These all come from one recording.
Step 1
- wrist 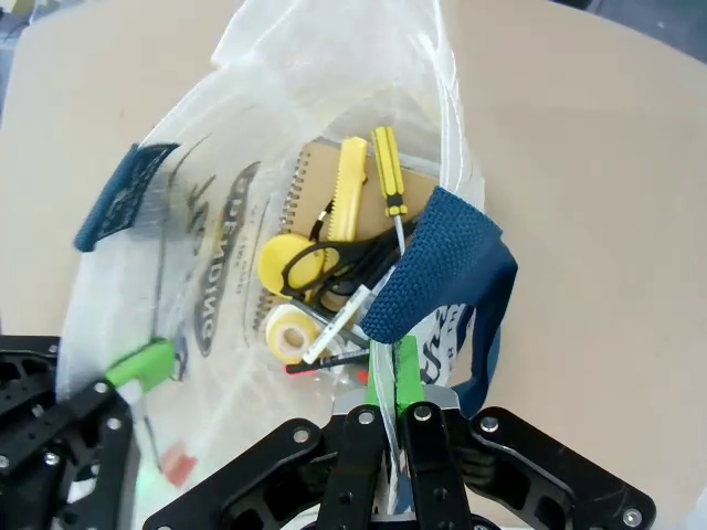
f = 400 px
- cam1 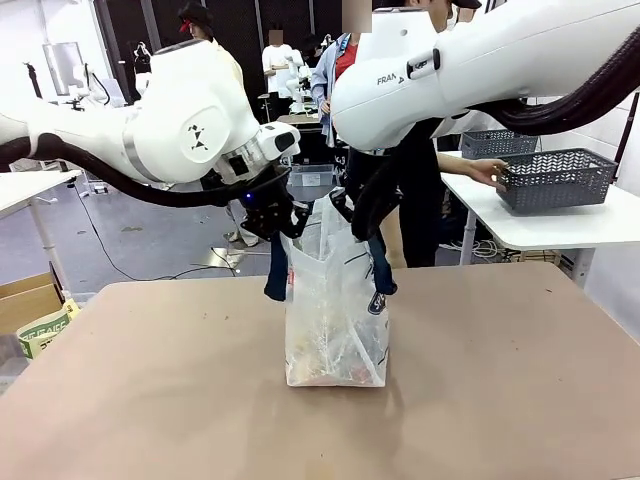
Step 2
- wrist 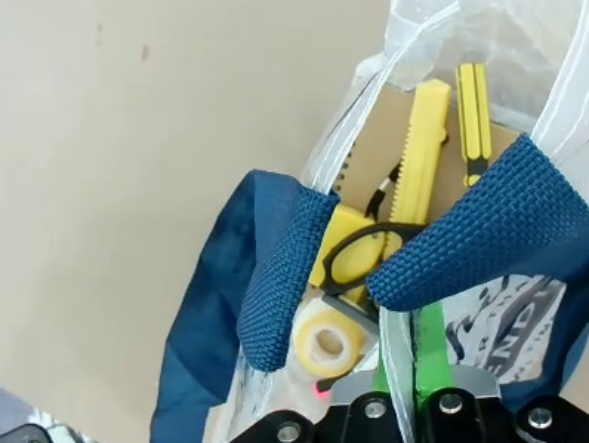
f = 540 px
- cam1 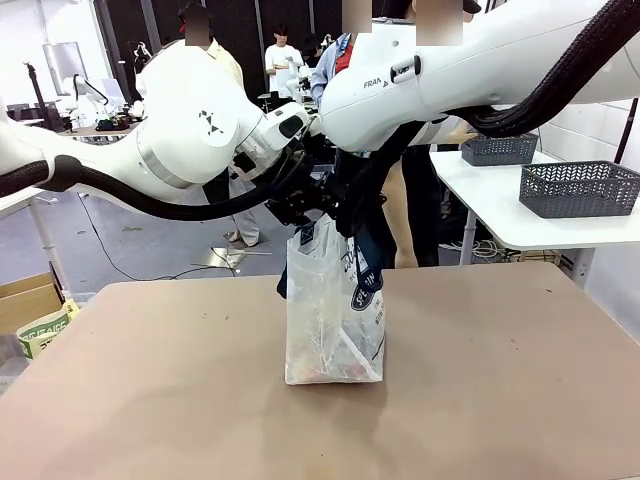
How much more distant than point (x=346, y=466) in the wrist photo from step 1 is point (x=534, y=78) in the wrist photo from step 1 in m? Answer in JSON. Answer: {"value_m": 0.254}
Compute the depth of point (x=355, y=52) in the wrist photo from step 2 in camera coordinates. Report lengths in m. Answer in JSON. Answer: {"value_m": 0.400}
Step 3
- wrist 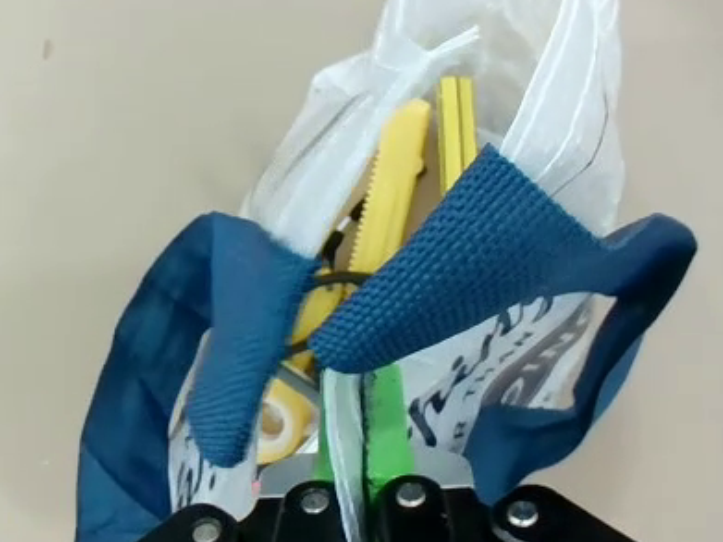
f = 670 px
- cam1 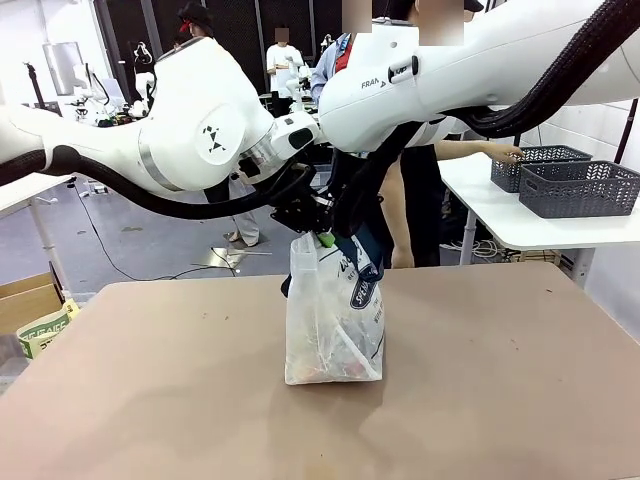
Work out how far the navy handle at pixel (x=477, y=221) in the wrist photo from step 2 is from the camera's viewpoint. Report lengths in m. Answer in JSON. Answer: {"value_m": 0.112}
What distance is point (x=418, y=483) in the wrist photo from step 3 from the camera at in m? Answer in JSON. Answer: {"value_m": 0.108}
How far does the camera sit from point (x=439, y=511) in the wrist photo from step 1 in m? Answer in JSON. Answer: {"value_m": 0.067}
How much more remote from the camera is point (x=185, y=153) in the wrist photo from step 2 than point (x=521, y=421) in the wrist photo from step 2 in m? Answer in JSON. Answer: {"value_m": 0.376}
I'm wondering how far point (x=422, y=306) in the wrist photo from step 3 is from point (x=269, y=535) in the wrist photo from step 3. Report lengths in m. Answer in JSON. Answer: {"value_m": 0.046}
